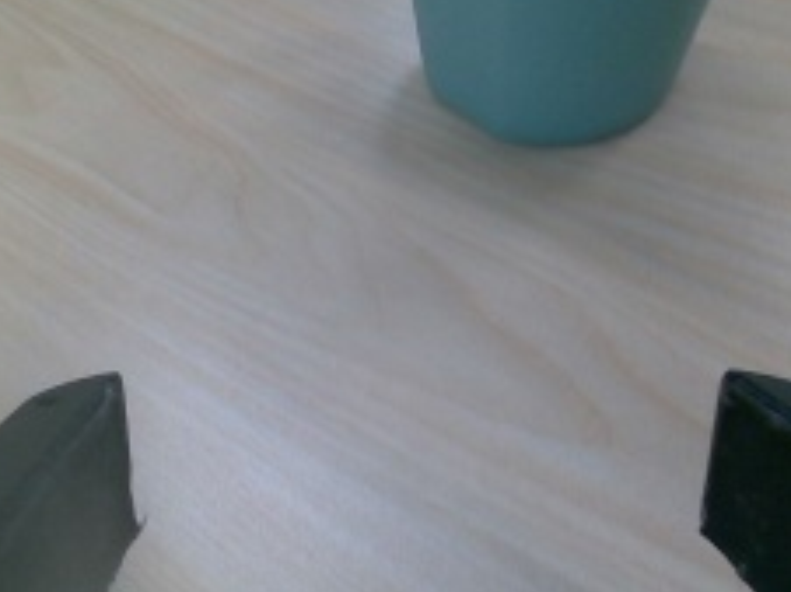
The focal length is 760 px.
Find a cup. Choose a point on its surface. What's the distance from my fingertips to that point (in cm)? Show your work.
Where the fingertips would meet: at (409, 411), depth: about 11.2 cm
Cup: at (554, 26), depth: about 17.3 cm
Forward = object depth - fingertip depth = 17.3 - 11.2 = 6.1 cm
Right of the fingertips: about 3.8 cm
Down from the fingertips: about -8.4 cm
Straight-line distance = sqrt(forward^2 + right^2 + down^2) = sqrt(6.1^2 + 3.8^2 + (-8.4)^2) = 11.1 cm
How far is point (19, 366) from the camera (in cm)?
18.5
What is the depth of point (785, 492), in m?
0.081
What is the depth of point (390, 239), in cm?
19.4
